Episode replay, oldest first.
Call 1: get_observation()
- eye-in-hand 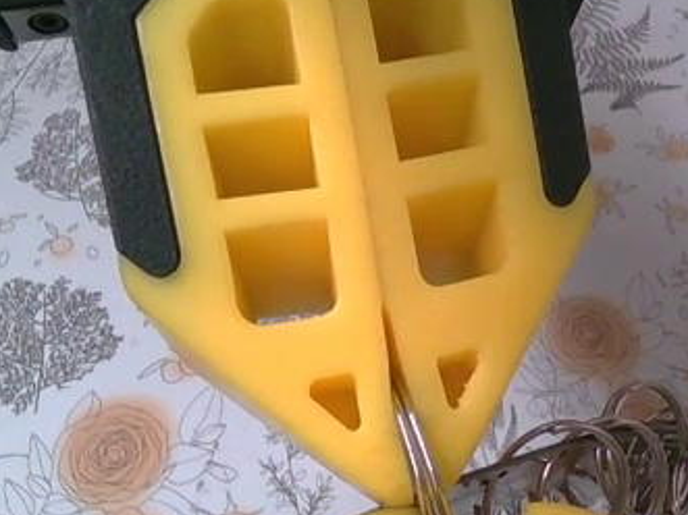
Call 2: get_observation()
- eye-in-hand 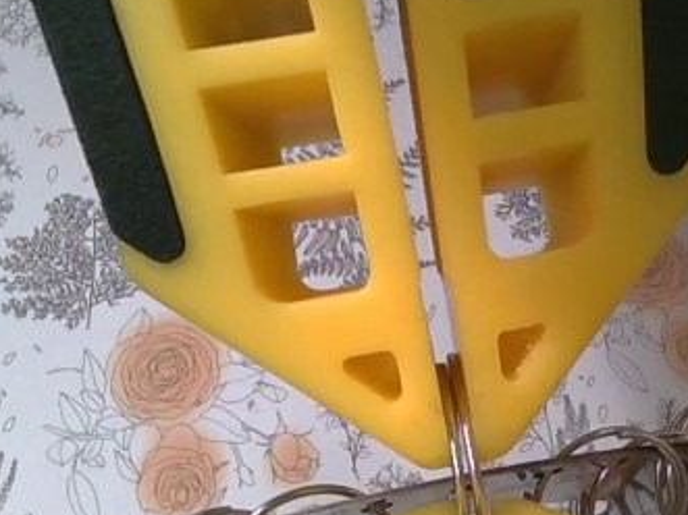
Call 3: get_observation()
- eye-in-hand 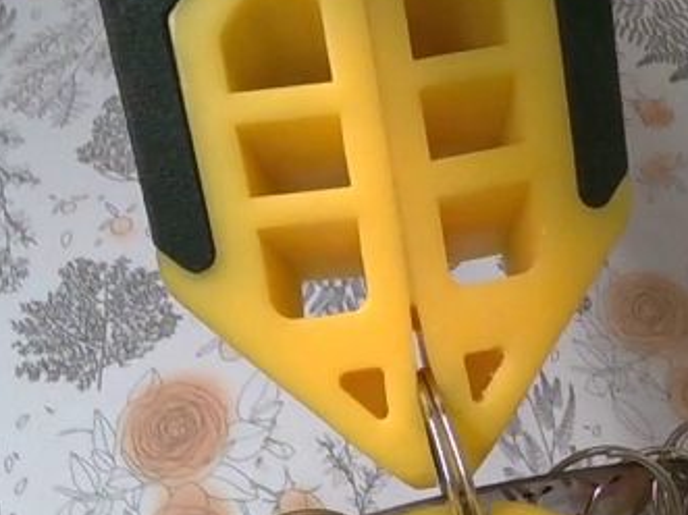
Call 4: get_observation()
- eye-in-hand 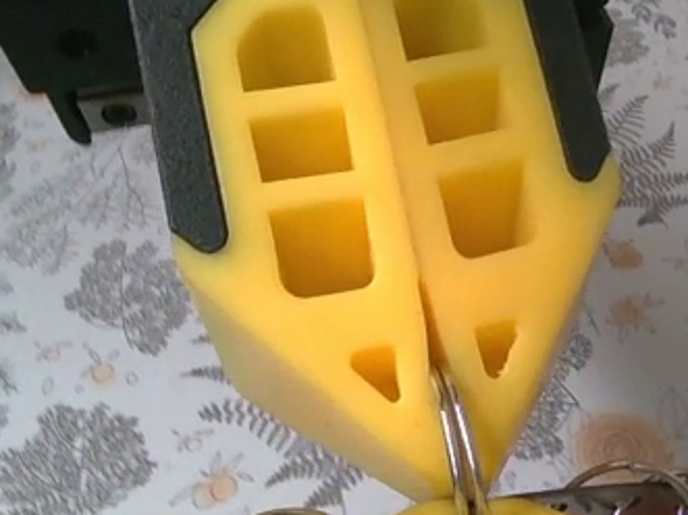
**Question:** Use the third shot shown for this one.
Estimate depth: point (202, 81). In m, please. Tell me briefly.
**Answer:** It's 0.085 metres away.

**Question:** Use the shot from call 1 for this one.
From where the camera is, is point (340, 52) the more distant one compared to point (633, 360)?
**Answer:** no

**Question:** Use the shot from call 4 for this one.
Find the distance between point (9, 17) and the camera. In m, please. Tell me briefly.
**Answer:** 0.124 metres.

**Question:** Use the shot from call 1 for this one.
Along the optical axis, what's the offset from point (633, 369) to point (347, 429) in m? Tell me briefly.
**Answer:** Looks like -0.246 metres.

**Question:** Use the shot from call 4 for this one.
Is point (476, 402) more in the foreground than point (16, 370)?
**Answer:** yes

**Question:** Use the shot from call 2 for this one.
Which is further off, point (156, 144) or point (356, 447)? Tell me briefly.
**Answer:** point (356, 447)

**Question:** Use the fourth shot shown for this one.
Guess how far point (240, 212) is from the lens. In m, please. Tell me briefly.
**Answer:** Approximately 0.090 metres.

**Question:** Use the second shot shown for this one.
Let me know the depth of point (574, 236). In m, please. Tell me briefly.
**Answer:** That's 0.081 metres.

